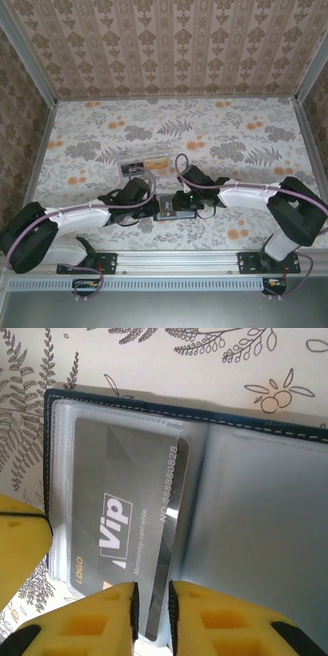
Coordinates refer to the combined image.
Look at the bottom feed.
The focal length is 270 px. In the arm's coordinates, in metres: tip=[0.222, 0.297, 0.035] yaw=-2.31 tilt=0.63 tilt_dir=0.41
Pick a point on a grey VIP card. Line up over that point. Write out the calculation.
Grey VIP card: at (125, 533)
Where the gripper would land: (168, 580)
Offset right in the picture ≈ -0.020 m
Offset up in the picture ≈ 0.016 m
Picture right, in the arm's axes = (cos(yaw), sin(yaw)) = (cos(-2.31), sin(-2.31)) = (-0.674, -0.739)
Picture up, in the arm's axes = (-sin(yaw), cos(yaw)) = (0.739, -0.674)
Move = offset right * picture right + offset up * picture up = -0.020 * (-0.674, -0.739) + 0.016 * (0.739, -0.674) = (0.025, 0.004) m
New position = tip + move = (0.222, 0.297) + (0.025, 0.004) = (0.247, 0.301) m
Distance to move = sqrt(0.025^2 + 0.004^2) = 0.025 m
Lined up before the move (within 0.02 m)? 0.025 >= 0.02, so no
